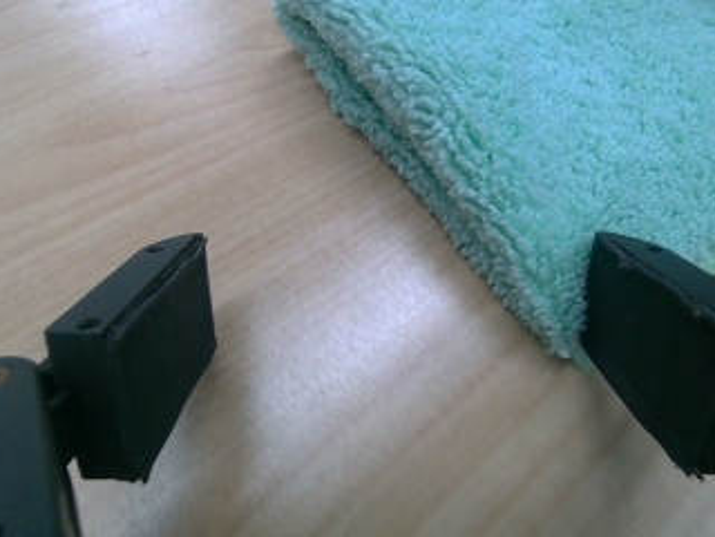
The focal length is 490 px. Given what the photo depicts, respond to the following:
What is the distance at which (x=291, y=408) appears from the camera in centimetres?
10.0

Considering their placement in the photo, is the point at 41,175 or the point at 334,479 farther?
the point at 41,175

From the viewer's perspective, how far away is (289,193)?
12.3 centimetres

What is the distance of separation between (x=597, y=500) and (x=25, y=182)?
15.1cm

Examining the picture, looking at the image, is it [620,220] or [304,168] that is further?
[304,168]

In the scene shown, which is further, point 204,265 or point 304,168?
point 304,168

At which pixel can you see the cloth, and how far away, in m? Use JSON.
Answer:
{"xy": [588, 124], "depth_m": 0.104}

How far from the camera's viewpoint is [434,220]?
0.120 metres

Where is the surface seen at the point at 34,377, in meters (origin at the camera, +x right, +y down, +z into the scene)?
(-0.041, 0.014, 0.062)

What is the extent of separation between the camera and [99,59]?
0.146 metres

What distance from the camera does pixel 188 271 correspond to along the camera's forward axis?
82 mm

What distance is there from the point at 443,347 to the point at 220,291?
0.052 m

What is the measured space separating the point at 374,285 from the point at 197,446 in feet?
0.164

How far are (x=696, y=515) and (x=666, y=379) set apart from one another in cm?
3.9

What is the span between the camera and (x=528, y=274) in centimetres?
9.3

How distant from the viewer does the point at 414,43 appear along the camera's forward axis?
0.102 meters

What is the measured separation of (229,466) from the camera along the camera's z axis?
95 millimetres

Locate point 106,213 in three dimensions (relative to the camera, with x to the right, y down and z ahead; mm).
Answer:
(-62, -14, 121)
